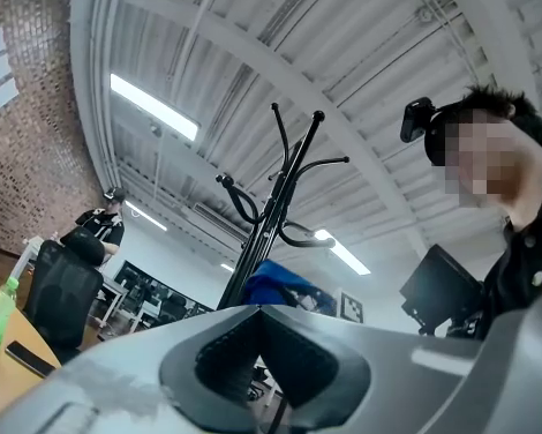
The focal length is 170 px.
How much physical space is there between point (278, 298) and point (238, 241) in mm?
3400

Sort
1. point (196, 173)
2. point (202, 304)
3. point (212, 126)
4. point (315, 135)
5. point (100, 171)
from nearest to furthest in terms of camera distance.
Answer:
1. point (315, 135)
2. point (212, 126)
3. point (196, 173)
4. point (100, 171)
5. point (202, 304)

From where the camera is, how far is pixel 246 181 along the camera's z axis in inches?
103.22

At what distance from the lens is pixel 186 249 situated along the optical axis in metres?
4.905

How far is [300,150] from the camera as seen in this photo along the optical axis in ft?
1.041

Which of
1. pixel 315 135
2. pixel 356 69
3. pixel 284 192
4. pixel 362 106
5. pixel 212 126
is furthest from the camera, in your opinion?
pixel 212 126

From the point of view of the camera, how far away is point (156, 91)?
1.736 meters

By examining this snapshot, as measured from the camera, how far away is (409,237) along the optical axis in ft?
6.426

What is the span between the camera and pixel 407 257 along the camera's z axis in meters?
2.688

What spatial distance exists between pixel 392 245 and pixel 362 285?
1.070 m

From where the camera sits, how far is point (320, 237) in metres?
2.045

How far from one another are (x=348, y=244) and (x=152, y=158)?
3.928 metres

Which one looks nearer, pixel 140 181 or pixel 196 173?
pixel 196 173

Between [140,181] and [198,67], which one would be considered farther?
[140,181]

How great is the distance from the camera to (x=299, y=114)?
1635 mm

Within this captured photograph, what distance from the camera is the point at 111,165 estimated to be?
2.688 m

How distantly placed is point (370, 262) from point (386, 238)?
2.836ft

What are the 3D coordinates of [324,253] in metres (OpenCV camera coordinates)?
(1.062, 0.715, 3.347)

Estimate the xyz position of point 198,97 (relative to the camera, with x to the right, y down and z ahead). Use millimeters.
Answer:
(-834, -1430, 1729)

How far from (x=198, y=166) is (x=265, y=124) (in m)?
1.227

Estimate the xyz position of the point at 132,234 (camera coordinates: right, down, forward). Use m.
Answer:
(-4.034, 0.519, 4.176)

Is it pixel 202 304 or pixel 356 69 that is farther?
pixel 202 304

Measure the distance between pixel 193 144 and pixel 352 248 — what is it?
322.9 centimetres
